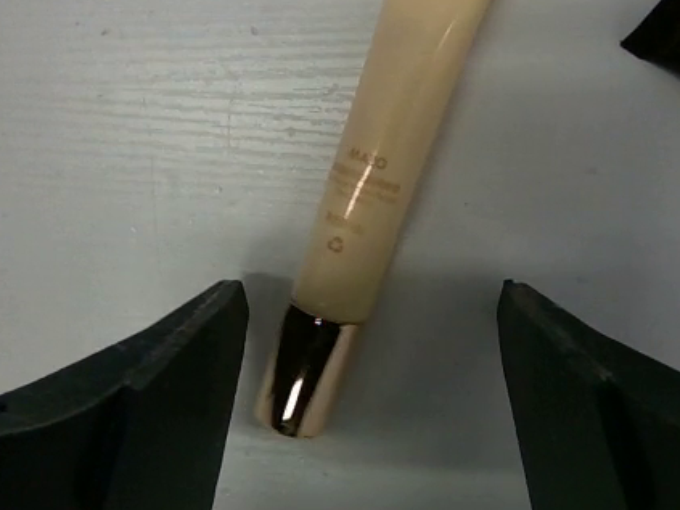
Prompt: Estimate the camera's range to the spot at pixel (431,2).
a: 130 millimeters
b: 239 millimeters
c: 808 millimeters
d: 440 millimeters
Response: a: 130 millimeters

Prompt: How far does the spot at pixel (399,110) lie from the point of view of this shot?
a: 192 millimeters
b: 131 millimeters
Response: b: 131 millimeters

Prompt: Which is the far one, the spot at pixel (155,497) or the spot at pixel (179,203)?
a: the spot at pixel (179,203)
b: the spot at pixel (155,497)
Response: a: the spot at pixel (179,203)

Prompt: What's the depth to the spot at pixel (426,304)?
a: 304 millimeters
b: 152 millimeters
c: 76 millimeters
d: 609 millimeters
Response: b: 152 millimeters

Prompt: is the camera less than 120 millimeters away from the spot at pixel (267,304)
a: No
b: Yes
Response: a: No

